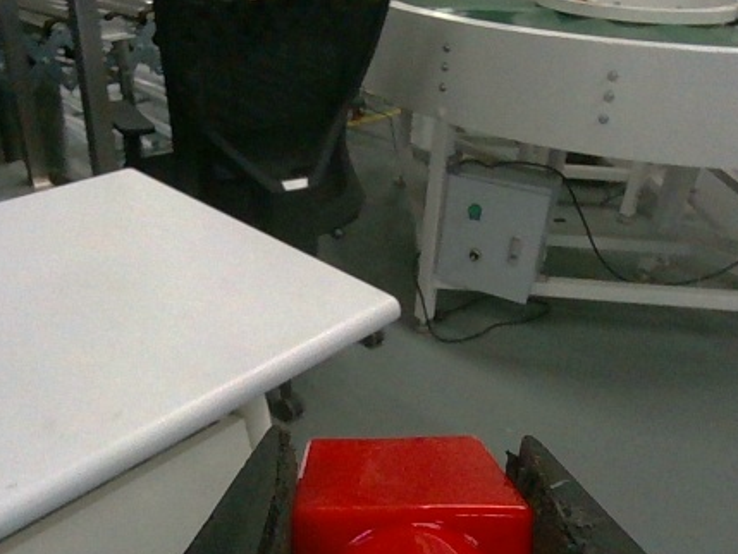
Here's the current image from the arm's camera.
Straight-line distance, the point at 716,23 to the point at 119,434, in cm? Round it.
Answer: I get 203 cm.
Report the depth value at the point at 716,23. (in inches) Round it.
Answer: 77 in or so.
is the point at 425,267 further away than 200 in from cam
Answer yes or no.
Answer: no
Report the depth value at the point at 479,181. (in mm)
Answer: Roughly 1740 mm from the viewpoint.
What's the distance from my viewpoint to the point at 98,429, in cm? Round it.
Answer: Maybe 47 cm.
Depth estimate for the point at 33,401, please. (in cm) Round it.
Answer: The point at 33,401 sits about 50 cm away.
